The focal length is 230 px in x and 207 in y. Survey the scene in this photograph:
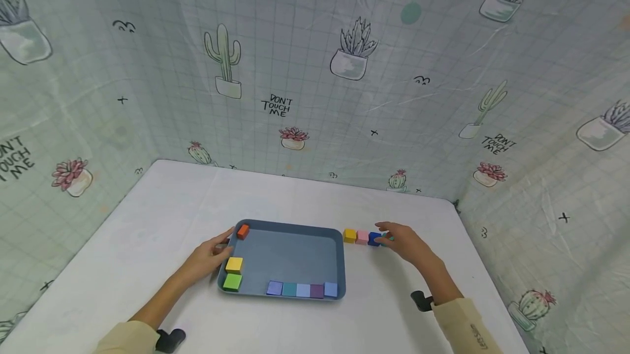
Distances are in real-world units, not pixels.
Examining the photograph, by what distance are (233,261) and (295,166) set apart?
0.35 metres

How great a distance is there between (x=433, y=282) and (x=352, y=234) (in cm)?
24.5

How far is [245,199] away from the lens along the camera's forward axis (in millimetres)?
659

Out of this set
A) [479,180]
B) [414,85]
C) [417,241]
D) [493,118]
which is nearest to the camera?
[417,241]

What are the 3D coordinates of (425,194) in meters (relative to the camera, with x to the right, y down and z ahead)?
(0.386, 0.062, 0.821)

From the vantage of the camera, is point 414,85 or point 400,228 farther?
point 414,85

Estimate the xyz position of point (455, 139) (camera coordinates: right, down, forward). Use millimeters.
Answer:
(376, -118, 629)

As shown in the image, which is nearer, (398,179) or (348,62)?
(348,62)

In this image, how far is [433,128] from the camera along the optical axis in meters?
0.62

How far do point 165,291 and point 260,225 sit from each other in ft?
0.85

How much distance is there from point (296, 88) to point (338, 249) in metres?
0.45

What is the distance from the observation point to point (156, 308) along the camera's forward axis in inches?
14.54

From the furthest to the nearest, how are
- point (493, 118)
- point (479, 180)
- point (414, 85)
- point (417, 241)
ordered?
1. point (479, 180)
2. point (493, 118)
3. point (414, 85)
4. point (417, 241)

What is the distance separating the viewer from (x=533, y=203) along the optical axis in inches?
23.10

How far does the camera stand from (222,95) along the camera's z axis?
555 millimetres

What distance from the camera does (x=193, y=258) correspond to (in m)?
0.45

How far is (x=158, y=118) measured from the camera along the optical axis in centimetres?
61.1

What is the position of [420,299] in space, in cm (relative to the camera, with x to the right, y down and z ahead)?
(20.4, 26.6, 46.0)

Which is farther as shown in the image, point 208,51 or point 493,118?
point 493,118

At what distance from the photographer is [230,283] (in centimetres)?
47.5

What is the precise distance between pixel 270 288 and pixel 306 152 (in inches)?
15.86

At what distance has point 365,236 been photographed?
24.96 inches

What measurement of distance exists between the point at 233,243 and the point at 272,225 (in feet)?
0.36
